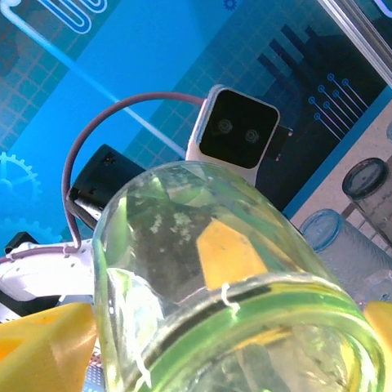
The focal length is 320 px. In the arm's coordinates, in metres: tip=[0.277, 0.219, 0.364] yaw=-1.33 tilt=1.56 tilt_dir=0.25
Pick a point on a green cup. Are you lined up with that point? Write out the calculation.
Green cup: at (229, 270)
Where the gripper would land if it went straight down: (227, 318)
Error right in the picture ≈ 0.020 m
Error up in the picture ≈ -0.013 m (as if seen from straight overhead; perspective puts the point's pixel above the landing spot)
Picture right, in the arm's axes = (cos(yaw), sin(yaw)) = (cos(-1.33), sin(-1.33)) = (0.238, -0.971)
Picture up, in the arm's axes = (-sin(yaw), cos(yaw)) = (0.971, 0.238)
Move = error right × picture right + error up × picture up = 0.020 × (0.238, -0.971) + (-0.013) × (0.971, 0.238) = (-0.008, -0.023) m
Target = tip + move = (0.277, 0.219) + (-0.008, -0.023) = (0.269, 0.196) m
Length of the move = √((-0.008)² + (-0.023)²) = 0.024 m
Lined up (within 0.02 m)? 0.024 ≥ 0.02, so no
